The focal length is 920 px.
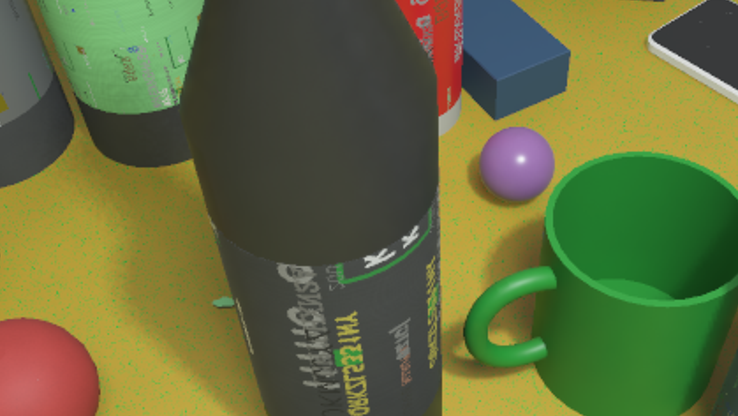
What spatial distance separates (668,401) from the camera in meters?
0.381

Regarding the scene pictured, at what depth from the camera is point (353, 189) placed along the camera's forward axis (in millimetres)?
252

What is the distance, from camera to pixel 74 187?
521mm

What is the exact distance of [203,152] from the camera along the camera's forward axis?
25.6 cm

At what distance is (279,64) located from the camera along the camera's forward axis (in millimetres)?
235

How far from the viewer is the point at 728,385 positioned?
0.350 meters

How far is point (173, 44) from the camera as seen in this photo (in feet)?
1.570

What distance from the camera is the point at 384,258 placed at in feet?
0.913
